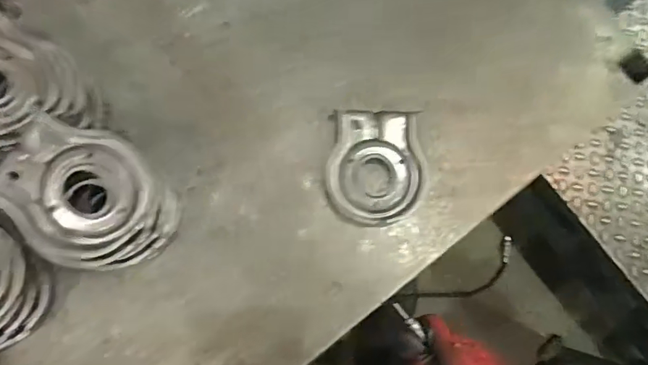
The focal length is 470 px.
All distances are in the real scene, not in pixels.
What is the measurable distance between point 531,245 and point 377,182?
0.97 metres

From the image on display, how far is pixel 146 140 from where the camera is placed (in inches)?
20.26

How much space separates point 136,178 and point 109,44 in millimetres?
188

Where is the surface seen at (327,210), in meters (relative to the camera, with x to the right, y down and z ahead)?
(0.005, 0.030, 0.503)

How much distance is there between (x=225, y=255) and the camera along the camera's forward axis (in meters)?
0.50

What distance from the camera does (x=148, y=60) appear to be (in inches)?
20.93

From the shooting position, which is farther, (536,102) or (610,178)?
(610,178)

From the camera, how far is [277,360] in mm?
486

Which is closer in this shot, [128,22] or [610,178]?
[128,22]

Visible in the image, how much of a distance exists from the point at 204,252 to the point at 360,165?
186 millimetres

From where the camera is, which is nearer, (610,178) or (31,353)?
(31,353)

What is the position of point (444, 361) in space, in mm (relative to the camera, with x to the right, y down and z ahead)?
(113, 167, 431)

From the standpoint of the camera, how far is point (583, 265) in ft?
3.94

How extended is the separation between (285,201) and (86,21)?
0.29 m

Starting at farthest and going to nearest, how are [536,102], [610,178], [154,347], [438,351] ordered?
[610,178]
[536,102]
[154,347]
[438,351]

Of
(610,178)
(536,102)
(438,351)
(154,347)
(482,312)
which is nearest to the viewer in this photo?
(438,351)

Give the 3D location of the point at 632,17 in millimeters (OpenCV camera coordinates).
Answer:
(721, -384, 1057)

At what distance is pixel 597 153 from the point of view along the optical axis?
0.97 meters

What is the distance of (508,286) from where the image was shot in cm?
125.3

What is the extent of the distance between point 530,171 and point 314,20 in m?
0.30

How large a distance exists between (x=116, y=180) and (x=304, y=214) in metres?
0.18

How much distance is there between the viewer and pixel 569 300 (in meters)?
1.26

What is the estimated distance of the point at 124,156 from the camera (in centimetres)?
42.3
